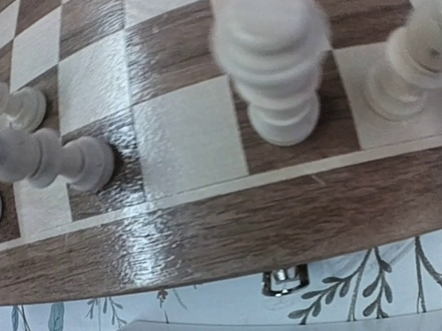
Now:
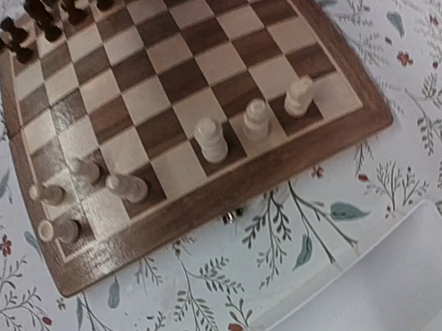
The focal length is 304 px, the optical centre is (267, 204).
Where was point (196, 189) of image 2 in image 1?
[216, 194]
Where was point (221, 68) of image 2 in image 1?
out of view
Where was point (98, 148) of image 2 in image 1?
[55, 65]
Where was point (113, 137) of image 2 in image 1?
[85, 49]
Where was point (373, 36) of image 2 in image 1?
out of view
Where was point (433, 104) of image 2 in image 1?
out of view
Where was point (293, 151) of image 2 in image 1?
out of view
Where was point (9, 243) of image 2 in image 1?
out of view
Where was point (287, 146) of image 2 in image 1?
out of view
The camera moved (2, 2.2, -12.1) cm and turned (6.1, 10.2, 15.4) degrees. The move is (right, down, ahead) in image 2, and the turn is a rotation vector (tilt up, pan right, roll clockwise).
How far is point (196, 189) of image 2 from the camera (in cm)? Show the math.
Same point in image 1: (216, 194)
Lens distortion: small
With the camera's turn undone = (216, 194) rotated by (-6.1, -10.2, -15.4) degrees = (162, 249)
Shift in y = 249 − 189 = 60 px
Pixels from centre = 249 − 204 = 45 px
Depth = (focal length × move down − pixels from centre × move ahead) / shift = (304 × 2.2 − 45 × (-12.1)) / 60 = (668.8 − (-544.5)) / 60 = 1213.3 / 60 = 20.2 cm
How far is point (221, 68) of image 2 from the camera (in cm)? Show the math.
Same point in image 1: out of view, so can't triangulate
Depth ≈ 20.6 cm
